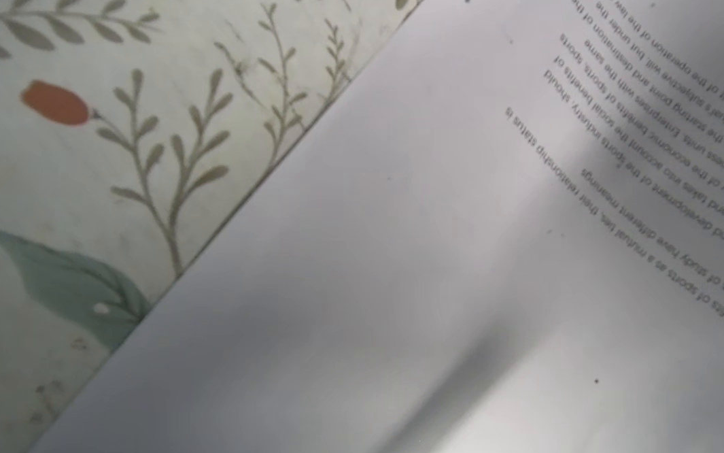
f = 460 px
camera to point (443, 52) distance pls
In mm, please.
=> approx. 127 millimeters
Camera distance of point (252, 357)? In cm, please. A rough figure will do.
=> approx. 11 centimeters
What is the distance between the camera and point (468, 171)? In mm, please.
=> approx. 126 millimeters
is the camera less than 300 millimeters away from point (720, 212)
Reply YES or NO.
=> YES
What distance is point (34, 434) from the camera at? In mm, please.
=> approx. 93 millimeters
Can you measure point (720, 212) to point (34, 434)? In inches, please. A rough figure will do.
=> approx. 7 inches
